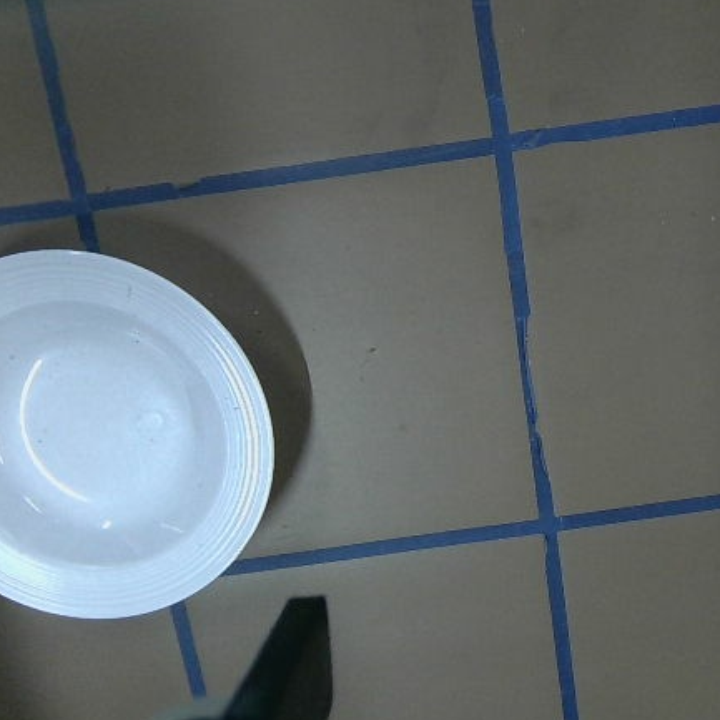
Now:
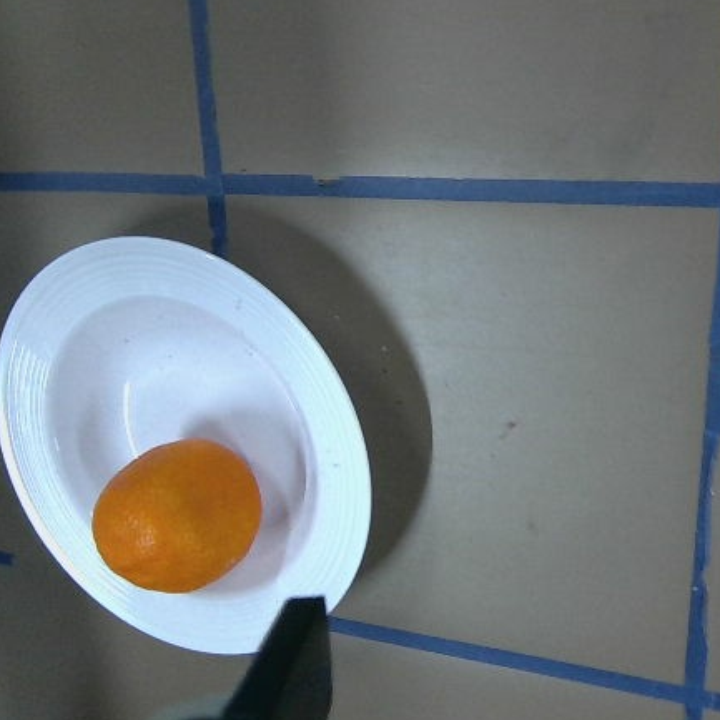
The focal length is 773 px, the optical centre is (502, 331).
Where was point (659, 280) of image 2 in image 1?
[461, 214]
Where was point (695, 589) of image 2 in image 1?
[532, 440]
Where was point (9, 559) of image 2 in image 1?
out of view
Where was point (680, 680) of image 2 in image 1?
[536, 515]
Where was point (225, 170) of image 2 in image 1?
[90, 190]
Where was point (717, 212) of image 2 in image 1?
[492, 158]
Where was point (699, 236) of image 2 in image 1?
[483, 178]
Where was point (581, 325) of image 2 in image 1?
[411, 259]
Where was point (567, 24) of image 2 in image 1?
[360, 38]
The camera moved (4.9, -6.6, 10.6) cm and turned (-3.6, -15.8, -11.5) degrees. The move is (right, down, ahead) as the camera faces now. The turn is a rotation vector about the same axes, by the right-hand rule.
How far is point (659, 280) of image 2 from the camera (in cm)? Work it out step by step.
In image 1: (461, 214)
Lens distortion: small
With the camera's turn undone = (461, 214) rotated by (3.6, 15.8, 11.5) degrees = (707, 176)
Disparity in y = 176 − 280 = -104 px
Pixels from centre = 176 − 331 = -155 px
Depth = (focal length × move down − pixels from centre × move ahead) / disparity = (773 × (-6.6) − (-155) × 10.6) / (-104) = (-5101.8 − (-1643)) / (-104) = -3458.8 / (-104) = 33.3 cm
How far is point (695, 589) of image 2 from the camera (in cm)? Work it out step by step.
In image 1: (532, 440)
Lens distortion: small
With the camera's turn undone = (532, 440) rotated by (3.6, 15.8, 11.5) degrees = (732, 421)
Disparity in y = 421 − 589 = -168 px
Pixels from centre = 421 − 331 = 90 px
Depth = (focal length × move down − pixels from centre × move ahead) / disparity = (773 × (-6.6) − 90 × 10.6) / (-168) = (-5101.8 − 954) / (-168) = -6055.8 / (-168) = 36.0 cm
